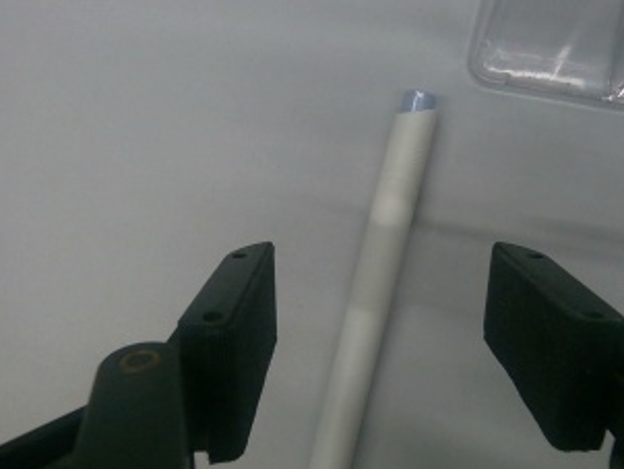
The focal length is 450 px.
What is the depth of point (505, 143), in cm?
13.8
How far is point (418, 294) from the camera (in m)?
0.139
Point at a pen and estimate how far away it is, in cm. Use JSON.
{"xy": [383, 257], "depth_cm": 13.8}
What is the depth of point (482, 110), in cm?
13.9
